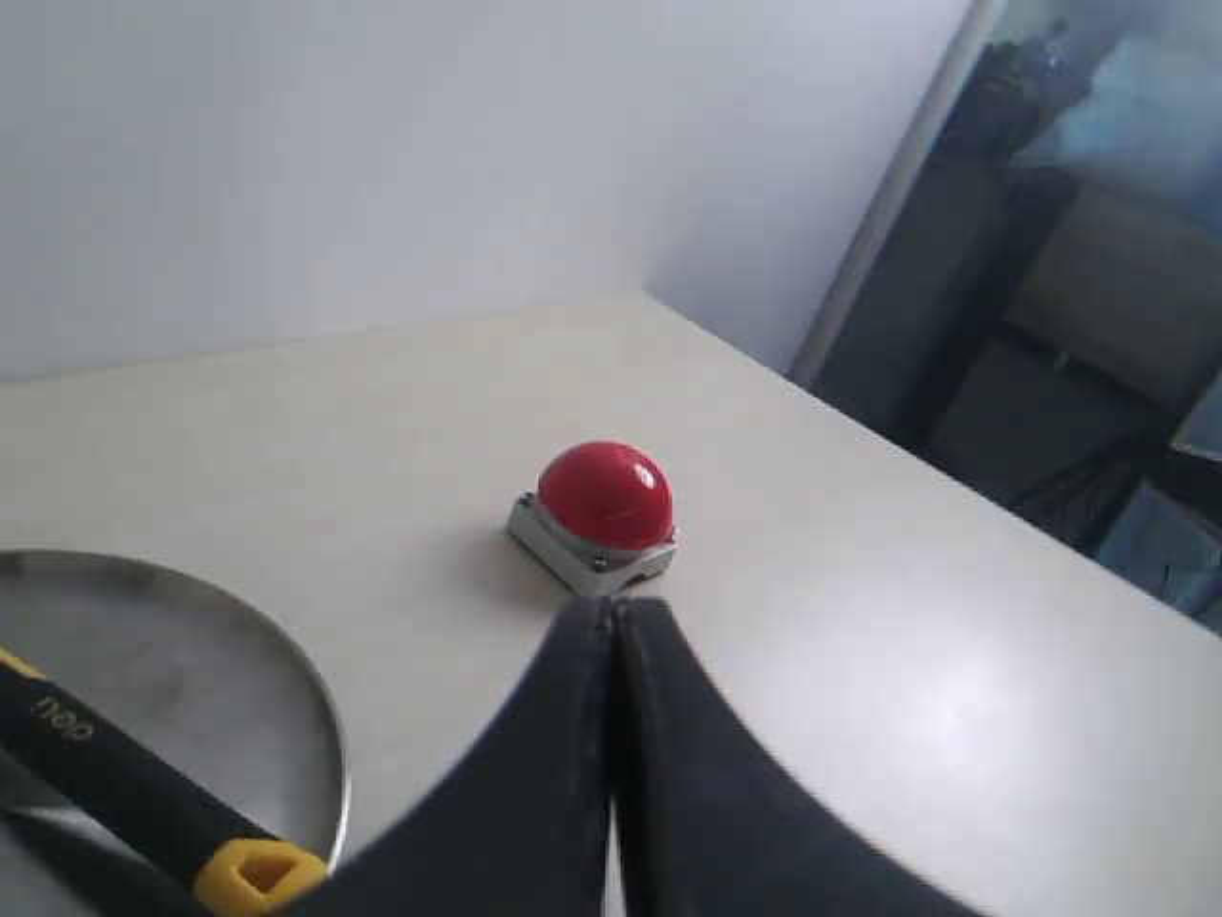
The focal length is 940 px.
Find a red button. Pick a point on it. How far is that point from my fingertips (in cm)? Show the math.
Where the fingertips would meet: at (620, 667), depth ~ 12.0 cm
Red button: at (604, 491), depth ~ 57.8 cm
Forward = object depth - fingertip depth = 57.8 - 12.0 = 45.8 cm
Right of the fingertips ~ -0.4 cm
Down from the fingertips ~ 1.5 cm
Total distance = sqrt(forward**2 + right**2 + down**2) = sqrt(45.8**2 + (-0.4)**2 + 1.5**2) = 45.8 cm
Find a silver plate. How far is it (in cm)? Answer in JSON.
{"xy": [184, 667], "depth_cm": 44.1}
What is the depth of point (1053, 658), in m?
0.680
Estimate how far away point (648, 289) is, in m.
1.060
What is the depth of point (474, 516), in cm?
61.5
